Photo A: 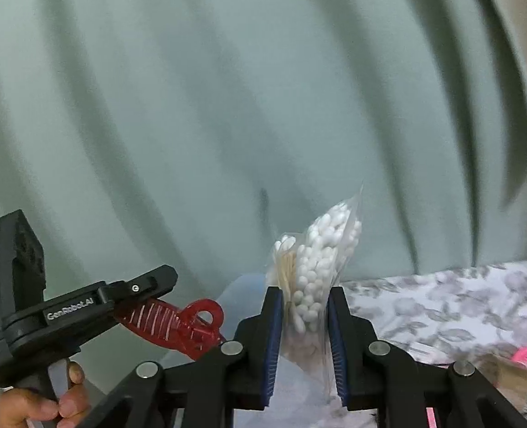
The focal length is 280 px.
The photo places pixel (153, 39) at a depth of 399 millimeters.
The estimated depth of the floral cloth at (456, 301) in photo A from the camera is 376 millimeters.
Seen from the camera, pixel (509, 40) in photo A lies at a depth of 173 millimeters.
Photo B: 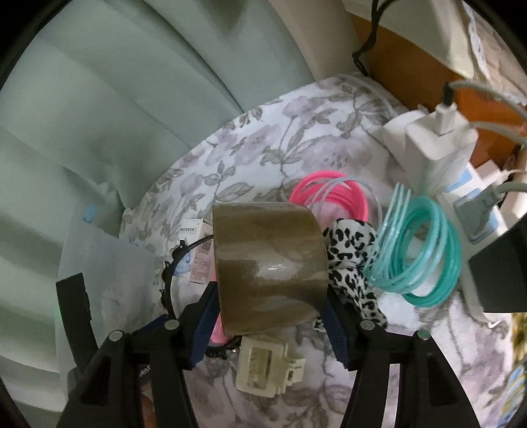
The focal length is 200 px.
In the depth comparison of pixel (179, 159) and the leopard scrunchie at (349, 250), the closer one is the leopard scrunchie at (349, 250).
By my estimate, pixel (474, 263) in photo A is 392 millimeters from the camera.
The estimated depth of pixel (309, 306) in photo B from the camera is 92 millimeters.
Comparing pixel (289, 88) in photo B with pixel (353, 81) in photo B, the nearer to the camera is pixel (353, 81) in photo B.
